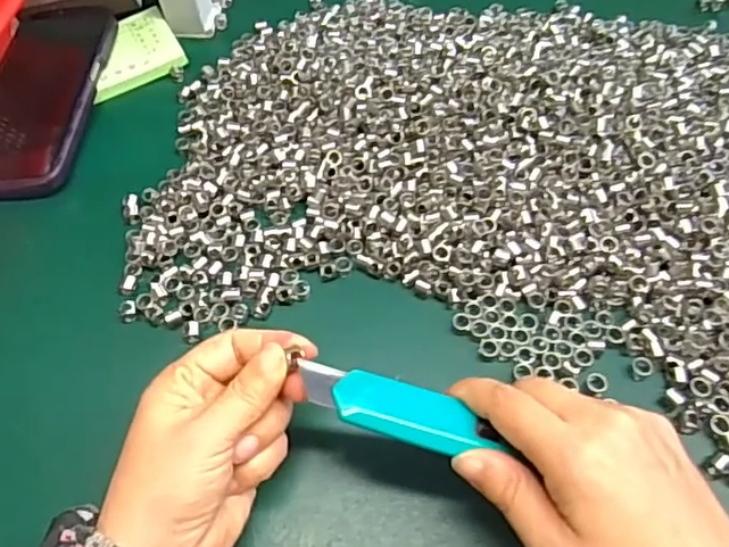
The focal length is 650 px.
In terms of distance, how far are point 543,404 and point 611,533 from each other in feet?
0.178

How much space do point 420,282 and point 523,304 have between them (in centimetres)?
6.0

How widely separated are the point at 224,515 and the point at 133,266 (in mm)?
167

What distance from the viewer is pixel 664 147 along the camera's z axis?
0.401m

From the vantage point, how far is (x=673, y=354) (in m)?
0.346

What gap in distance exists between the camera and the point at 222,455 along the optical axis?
275mm

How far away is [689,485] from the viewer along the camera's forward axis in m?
0.259

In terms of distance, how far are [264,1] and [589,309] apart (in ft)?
1.213

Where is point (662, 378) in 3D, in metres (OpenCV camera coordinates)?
(0.157, 0.054, 0.345)

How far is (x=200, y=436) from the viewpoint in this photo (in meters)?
0.271

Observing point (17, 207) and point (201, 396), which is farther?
point (17, 207)

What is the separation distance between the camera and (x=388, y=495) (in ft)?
1.069

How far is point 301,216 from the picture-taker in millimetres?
406

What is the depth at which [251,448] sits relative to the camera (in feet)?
0.956

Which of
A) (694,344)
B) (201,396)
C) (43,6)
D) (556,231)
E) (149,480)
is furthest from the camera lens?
(43,6)

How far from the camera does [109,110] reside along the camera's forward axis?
1.550ft

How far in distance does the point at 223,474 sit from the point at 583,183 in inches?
10.37

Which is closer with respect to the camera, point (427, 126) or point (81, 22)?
point (427, 126)

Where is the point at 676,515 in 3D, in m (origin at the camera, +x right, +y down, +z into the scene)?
(0.115, 0.088, 0.245)

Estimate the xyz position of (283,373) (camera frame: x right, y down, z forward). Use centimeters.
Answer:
(-3.5, 4.3, 28.8)

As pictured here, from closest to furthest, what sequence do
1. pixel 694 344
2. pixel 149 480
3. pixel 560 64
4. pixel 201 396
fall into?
pixel 149 480 < pixel 201 396 < pixel 694 344 < pixel 560 64

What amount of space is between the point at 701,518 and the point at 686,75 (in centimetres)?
32.3

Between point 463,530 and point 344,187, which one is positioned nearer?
point 463,530
